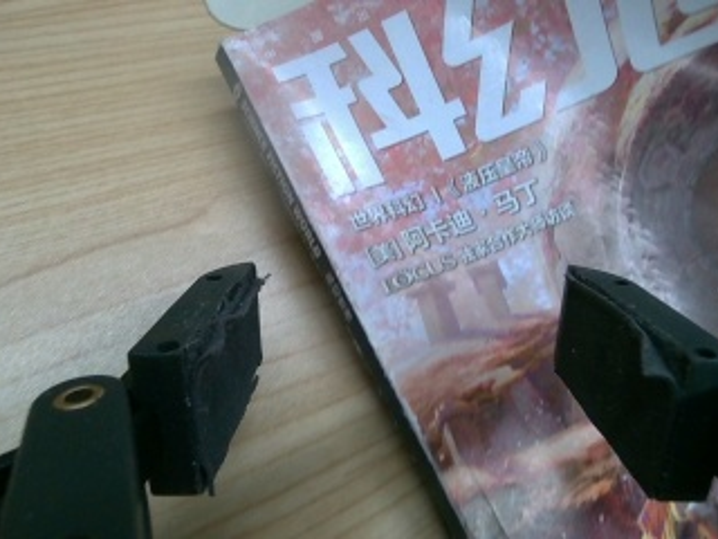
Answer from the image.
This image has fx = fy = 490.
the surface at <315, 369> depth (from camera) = 11.4 centimeters
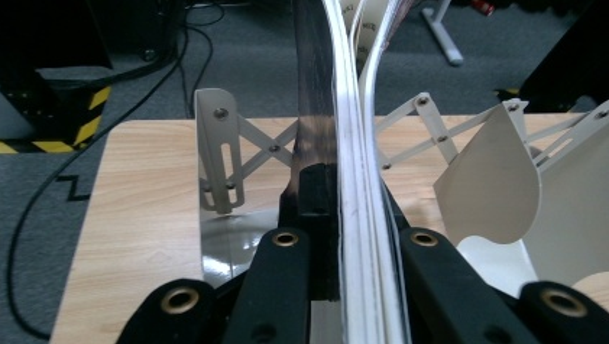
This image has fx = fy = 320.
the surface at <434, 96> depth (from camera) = 146.6 centimeters
